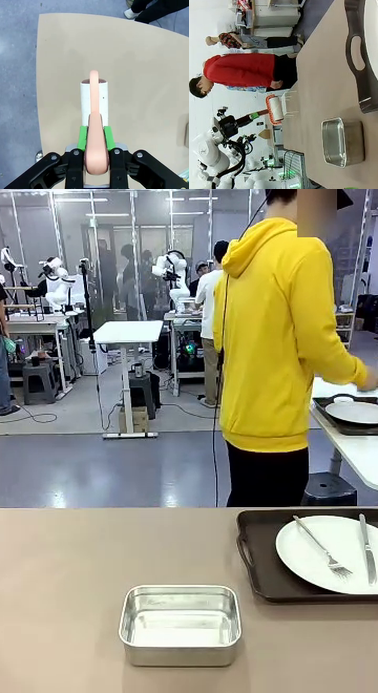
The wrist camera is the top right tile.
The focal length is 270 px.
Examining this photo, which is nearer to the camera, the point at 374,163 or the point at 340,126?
the point at 374,163

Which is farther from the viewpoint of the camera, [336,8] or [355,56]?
[336,8]

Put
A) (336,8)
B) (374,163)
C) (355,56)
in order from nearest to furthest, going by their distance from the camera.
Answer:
1. (374,163)
2. (355,56)
3. (336,8)

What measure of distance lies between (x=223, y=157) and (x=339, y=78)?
65.0cm

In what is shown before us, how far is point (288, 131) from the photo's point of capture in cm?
278.9

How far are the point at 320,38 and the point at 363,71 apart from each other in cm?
37.6

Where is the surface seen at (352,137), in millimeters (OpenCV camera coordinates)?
(168, 101, 639)

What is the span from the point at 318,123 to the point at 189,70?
4.688 metres

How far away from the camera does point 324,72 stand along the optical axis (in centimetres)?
93.7

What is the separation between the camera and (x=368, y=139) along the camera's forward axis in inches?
24.62

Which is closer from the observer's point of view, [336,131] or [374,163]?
[374,163]

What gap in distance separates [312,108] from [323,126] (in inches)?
12.31

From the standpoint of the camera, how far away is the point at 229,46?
5018mm

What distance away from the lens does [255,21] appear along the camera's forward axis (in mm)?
5092

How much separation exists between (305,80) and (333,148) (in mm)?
461

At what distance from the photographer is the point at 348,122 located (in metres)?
0.654

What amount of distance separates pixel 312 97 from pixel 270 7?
4.117 metres

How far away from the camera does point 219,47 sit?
18.055ft

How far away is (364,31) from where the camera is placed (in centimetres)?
56.1

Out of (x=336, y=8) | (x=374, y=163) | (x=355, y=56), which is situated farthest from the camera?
(x=336, y=8)

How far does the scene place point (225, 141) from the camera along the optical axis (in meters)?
1.180

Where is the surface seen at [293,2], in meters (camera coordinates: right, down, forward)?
(0.190, -1.700, 4.854)

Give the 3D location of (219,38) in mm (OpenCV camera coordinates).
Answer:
(-1187, -1077, 4969)
